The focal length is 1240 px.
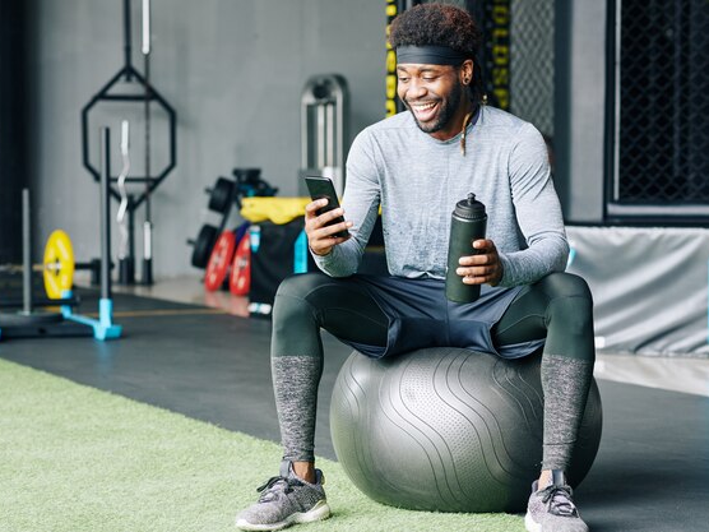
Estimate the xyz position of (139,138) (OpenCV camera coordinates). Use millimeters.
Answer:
(-1634, -970, 9474)

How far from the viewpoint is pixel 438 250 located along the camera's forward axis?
102 inches

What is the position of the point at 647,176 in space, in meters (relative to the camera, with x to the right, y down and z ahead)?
(1.41, -0.43, 5.97)

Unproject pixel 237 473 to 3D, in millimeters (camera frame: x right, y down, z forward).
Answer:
(-275, 489, 2929)

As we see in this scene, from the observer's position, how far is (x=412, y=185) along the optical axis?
2604mm

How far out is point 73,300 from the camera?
5849 millimetres

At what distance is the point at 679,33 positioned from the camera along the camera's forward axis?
6.08m

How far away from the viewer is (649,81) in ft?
19.6

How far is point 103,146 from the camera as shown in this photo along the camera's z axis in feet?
17.9

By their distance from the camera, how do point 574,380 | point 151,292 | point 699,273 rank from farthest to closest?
point 151,292
point 699,273
point 574,380

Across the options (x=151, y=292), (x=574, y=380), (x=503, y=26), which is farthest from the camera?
(x=151, y=292)

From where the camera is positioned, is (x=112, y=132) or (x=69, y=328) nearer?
(x=69, y=328)

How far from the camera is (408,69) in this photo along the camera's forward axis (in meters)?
2.52

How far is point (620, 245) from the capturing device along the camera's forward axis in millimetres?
5237

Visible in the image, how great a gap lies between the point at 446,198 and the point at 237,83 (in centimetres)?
728

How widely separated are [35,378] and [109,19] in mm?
5649

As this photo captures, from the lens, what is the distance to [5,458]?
3120mm

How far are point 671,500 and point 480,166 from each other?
848 millimetres

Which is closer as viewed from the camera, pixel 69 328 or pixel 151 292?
pixel 69 328

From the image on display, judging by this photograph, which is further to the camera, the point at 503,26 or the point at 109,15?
the point at 109,15

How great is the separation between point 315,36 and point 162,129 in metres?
1.37

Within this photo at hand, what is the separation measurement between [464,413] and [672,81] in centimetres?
404

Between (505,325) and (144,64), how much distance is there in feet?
24.0
